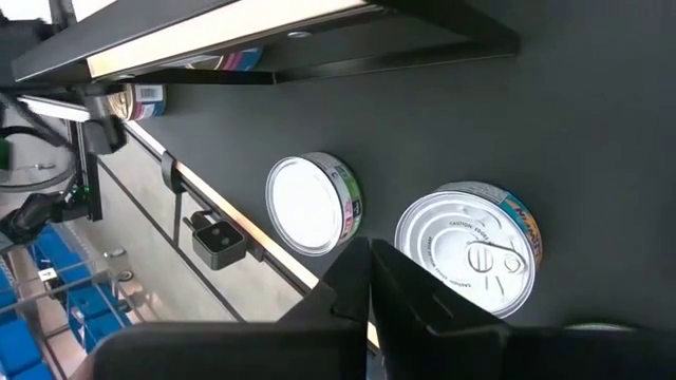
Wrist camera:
**How far apart, point to point, are pixel (530, 115) and pixel (255, 56) (centimetres)? A rough figure will do. Just the number.**
24

**Which one is deeper in the image, pixel (530, 115) or pixel (358, 287)?**
pixel (530, 115)

**Which is nearer in depth, pixel (263, 109) or pixel (569, 120)?**
pixel (569, 120)

**what is distance of pixel (312, 140) to the camera
[centimetres] A rough figure will do. Just the number.**
30

**Is pixel (255, 56) set back farther from the camera than pixel (52, 309)?**
no

**Measure how far pixel (263, 109) and pixel (569, 120) are from each other. [centimetres] A rough figure will do. Just the number.**
25

